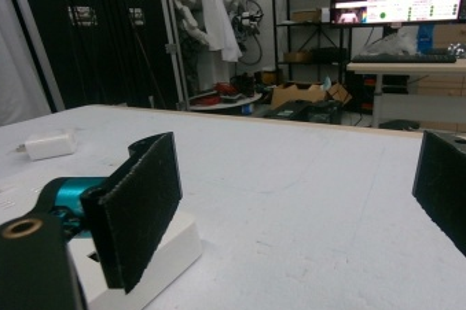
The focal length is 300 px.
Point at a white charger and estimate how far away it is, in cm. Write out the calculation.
Pixel: (50, 144)
Edges: (47, 131), (52, 157)
Size in the image = √((52 - 47)² + (157 - 131)²) = 26 px
True size ≈ 3.5 cm
Distance from the camera = focal length × true size / size in the image = 300 × 3.5 / 26 = 40.4 cm
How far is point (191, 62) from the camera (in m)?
2.91
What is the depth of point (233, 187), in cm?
29.9
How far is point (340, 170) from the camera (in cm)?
32.1
